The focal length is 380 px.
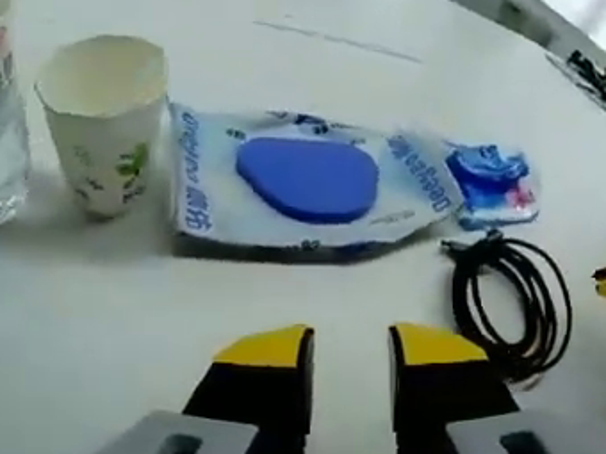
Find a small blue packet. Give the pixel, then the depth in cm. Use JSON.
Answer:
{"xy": [494, 182], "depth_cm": 33.3}

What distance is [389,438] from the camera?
176mm

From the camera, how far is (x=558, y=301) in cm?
28.1

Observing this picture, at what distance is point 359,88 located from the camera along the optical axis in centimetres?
38.9

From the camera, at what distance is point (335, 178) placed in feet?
0.879

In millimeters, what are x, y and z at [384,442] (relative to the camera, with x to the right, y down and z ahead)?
(38, 116, 174)

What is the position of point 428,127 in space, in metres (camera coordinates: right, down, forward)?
(0.138, -0.108, 0.388)

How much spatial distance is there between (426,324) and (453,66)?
0.504m

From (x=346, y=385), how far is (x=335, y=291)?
0.059 metres

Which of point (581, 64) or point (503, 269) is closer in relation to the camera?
point (503, 269)

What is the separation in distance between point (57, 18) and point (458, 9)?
114.8 centimetres

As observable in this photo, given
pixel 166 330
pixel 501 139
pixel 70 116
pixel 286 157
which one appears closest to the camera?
pixel 70 116

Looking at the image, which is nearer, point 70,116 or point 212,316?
point 70,116

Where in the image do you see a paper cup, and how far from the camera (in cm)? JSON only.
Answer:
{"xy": [107, 146], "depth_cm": 15.1}

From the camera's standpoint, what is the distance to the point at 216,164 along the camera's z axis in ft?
0.784

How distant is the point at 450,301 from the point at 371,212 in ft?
0.281

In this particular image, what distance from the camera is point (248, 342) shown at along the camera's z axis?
11.1 centimetres

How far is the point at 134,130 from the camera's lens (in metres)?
0.156

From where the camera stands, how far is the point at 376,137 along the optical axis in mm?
317

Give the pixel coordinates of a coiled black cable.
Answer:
(517, 296)

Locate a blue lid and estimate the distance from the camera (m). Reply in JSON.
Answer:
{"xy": [303, 191], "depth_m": 0.250}
